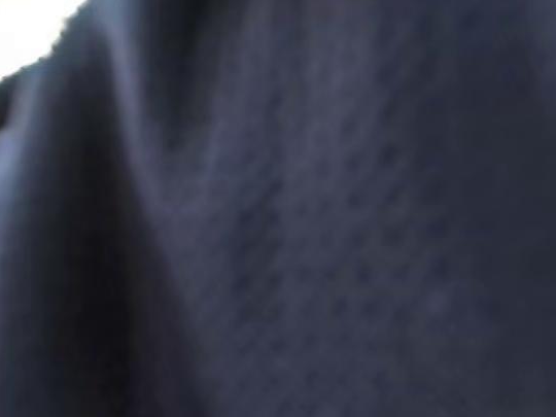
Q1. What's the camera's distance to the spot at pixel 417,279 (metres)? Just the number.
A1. 0.064

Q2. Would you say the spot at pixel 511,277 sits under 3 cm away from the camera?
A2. No.

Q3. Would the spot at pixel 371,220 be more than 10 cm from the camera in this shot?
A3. No.

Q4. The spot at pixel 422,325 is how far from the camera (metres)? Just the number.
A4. 0.063

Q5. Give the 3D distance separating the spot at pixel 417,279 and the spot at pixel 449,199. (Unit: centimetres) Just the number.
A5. 1.8

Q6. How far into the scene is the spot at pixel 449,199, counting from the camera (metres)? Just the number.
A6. 0.064

